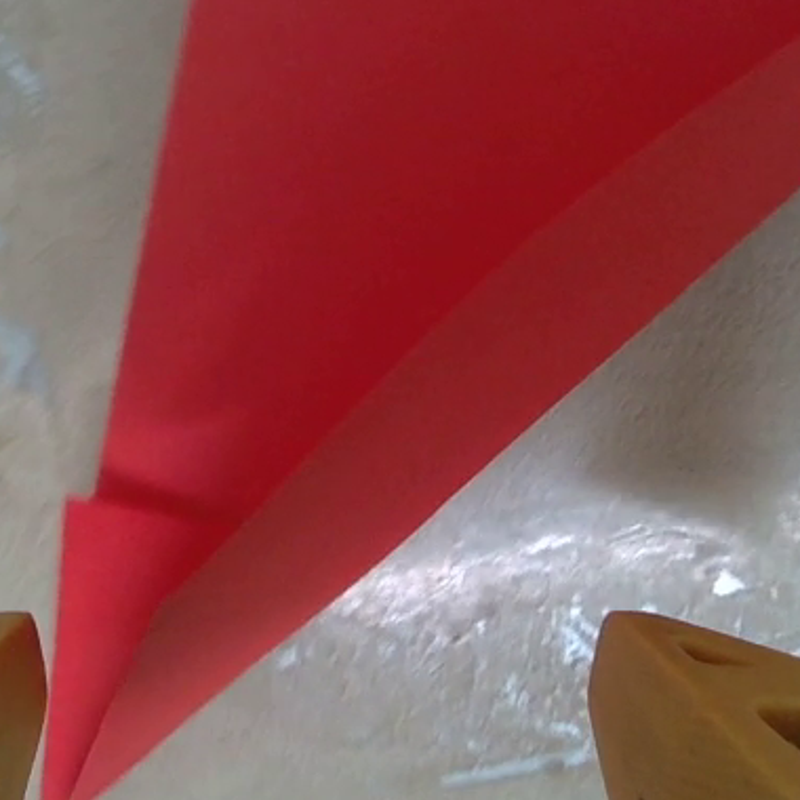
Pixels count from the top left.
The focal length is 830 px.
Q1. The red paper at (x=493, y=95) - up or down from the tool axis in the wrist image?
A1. up

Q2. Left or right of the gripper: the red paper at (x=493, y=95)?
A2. right

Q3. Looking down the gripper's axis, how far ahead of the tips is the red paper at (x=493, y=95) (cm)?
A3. ~3.4 centimeters

